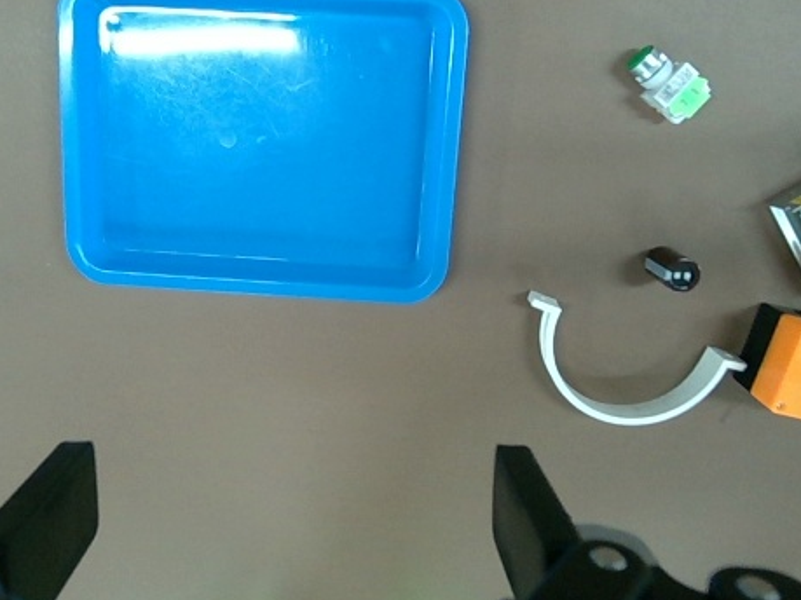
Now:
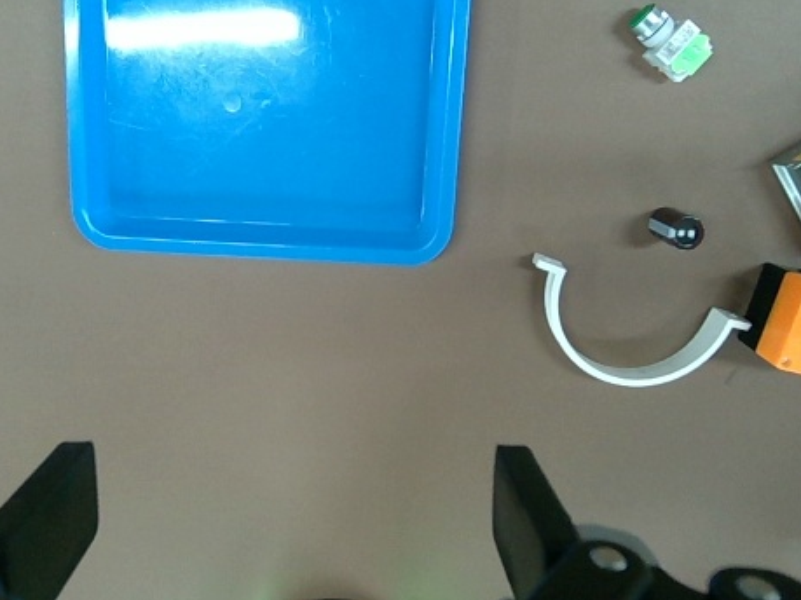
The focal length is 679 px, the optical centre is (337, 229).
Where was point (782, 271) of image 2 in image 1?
[778, 312]
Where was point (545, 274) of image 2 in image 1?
[540, 313]
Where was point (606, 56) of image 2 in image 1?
[604, 96]
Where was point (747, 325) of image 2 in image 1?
[742, 365]
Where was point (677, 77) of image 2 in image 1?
[676, 119]
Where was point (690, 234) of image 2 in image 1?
[686, 276]
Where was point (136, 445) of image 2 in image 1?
[130, 476]
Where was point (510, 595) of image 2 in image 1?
on the gripper
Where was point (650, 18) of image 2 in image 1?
[648, 60]
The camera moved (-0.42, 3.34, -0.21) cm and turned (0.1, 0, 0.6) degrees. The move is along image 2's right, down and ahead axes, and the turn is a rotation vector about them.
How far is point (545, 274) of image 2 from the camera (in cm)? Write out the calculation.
Same point in image 1: (540, 313)
Lens distortion: small
Corrected for the turn = (540, 313) rotated by (-0.1, 0, -0.6) degrees = (541, 312)
Shift in y = 312 - 274 = 38 px
Pixels from centre = 312 - 229 = 83 px
Depth = (focal length * move down - pixels from centre * move ahead) / shift = (679 * 3.34 - 83 * (-0.21)) / 38 = (2267.86 - (-17.43)) / 38 = 2285.29 / 38 = 60.1 cm
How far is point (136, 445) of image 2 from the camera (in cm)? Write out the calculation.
Same point in image 1: (130, 476)
Lens distortion: small
Corrected for the turn = (130, 476) rotated by (-0.1, 0, -0.6) degrees = (132, 479)
Shift in y = 479 - 445 = 34 px
Pixels from centre = 479 - 229 = 250 px
Depth = (focal length * move down - pixels from centre * move ahead) / shift = (679 * 3.34 - 250 * (-0.21)) / 34 = (2267.86 - (-52.5)) / 34 = 2320.36 / 34 = 68.2 cm
